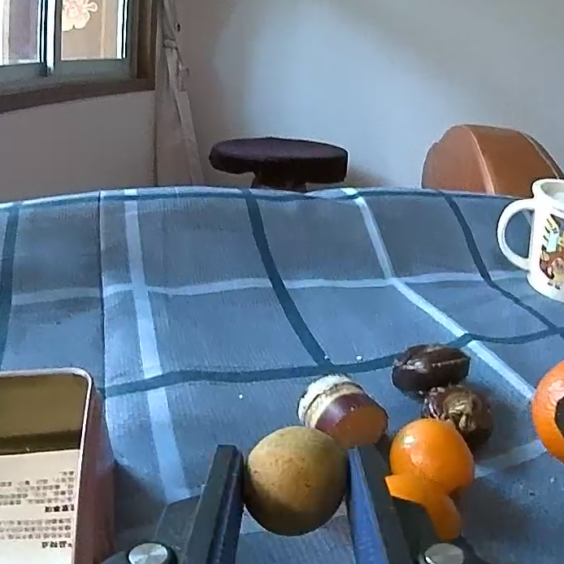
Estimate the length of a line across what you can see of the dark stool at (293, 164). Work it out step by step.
Physical span: about 60.2 cm
Edge pixels: (209, 157), (346, 170)
Apparent span = sqrt((346 - 209)^2 + (170 - 157)^2) = 138 px
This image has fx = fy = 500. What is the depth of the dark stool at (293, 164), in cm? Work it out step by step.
Distance from the camera = focal length * physical span / apparent span = 500 * 60.2 / 138 = 218.1 cm
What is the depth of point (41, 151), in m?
1.516
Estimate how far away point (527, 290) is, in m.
0.438
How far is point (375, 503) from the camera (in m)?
0.094
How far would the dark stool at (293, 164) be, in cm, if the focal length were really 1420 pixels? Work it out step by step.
Distance from the camera = focal length * physical span / apparent span = 1420 * 60.2 / 138 = 619.4 cm
